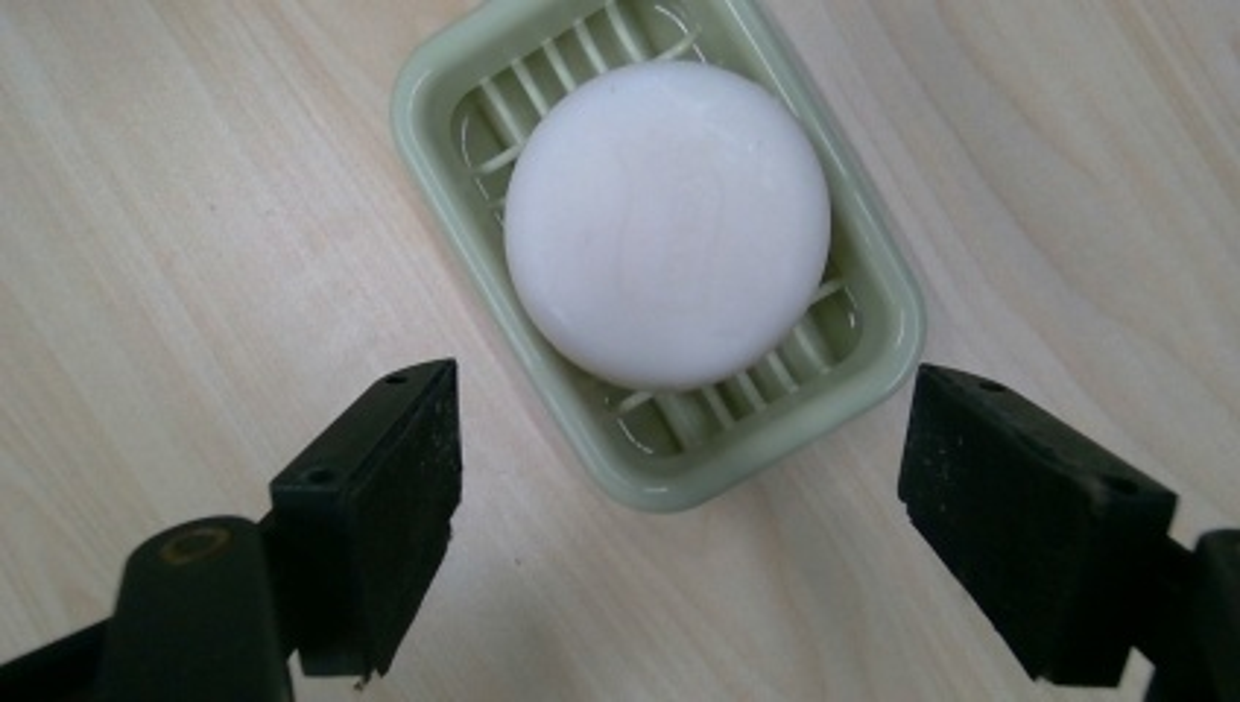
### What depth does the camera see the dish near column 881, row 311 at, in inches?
5.7

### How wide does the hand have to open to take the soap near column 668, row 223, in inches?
2.5

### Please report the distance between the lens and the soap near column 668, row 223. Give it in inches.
4.8

